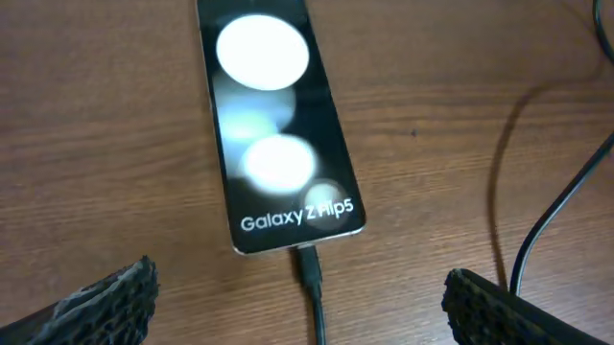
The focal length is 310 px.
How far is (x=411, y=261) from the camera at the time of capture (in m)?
0.169

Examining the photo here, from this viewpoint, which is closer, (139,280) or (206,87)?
(139,280)

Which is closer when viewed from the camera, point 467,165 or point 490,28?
point 467,165

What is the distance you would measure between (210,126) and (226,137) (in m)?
0.014

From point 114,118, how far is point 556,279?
0.268m

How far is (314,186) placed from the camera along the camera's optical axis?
0.167 meters

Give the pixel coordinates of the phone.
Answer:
(273, 125)

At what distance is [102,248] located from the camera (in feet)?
0.469

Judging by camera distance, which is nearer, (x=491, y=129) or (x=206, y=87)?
(x=206, y=87)

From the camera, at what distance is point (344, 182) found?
17.1 cm

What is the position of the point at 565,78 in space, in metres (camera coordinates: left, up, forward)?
(-0.206, 0.076, 0.246)

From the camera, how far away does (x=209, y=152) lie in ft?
0.554

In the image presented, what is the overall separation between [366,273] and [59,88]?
0.191 m

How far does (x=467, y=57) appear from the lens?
0.765 ft

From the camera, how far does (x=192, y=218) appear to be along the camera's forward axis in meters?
0.155

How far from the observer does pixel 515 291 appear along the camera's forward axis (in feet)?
0.565

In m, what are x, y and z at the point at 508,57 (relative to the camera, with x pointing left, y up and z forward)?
(-0.158, 0.091, 0.242)

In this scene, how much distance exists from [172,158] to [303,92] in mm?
83
